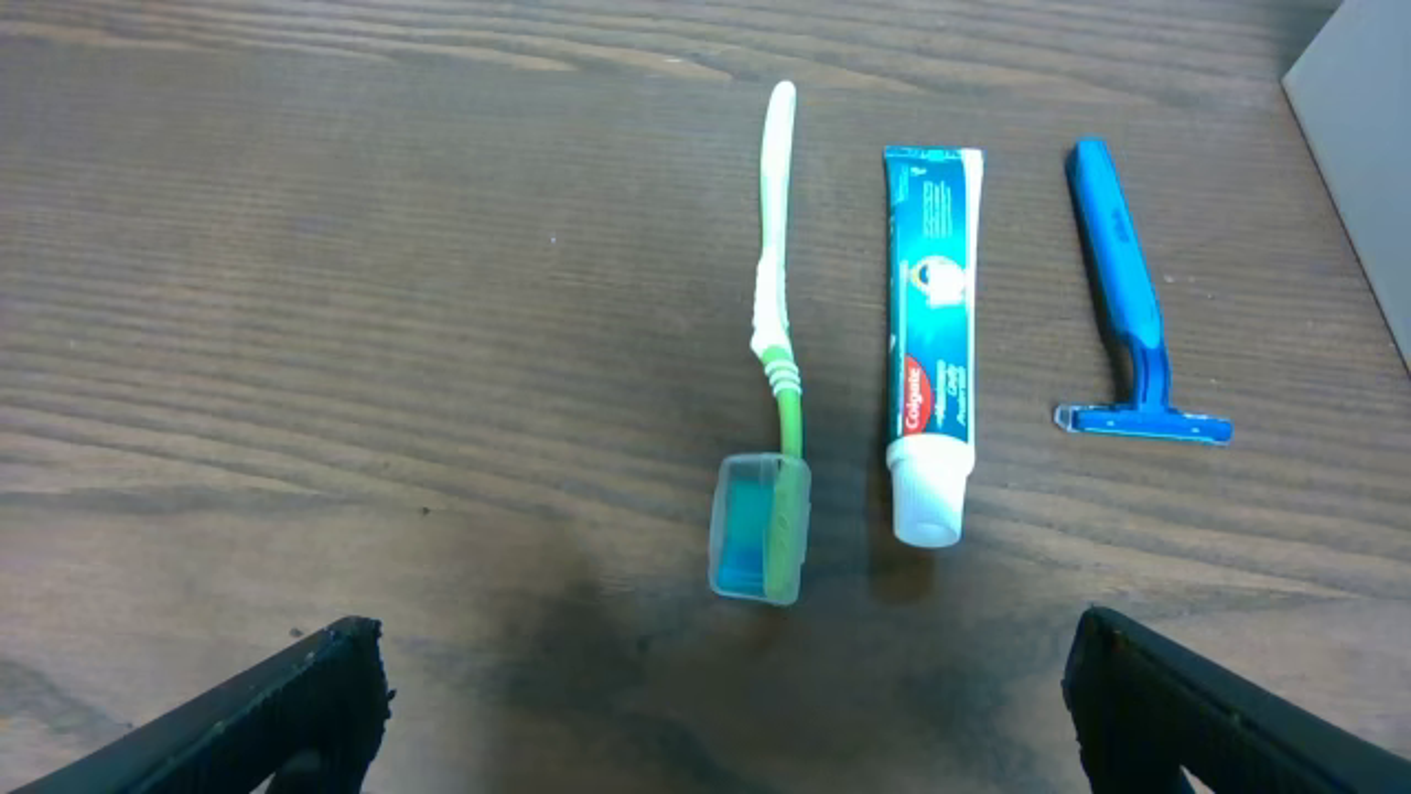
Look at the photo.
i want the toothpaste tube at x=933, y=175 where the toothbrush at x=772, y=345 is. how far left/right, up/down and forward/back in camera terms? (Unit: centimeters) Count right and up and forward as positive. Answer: [-5.4, -5.7, -2.1]
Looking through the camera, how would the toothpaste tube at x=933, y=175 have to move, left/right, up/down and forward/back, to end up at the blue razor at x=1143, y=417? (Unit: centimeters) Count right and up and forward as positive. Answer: [+4.5, -7.8, -4.0]
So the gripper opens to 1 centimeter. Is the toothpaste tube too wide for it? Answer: yes
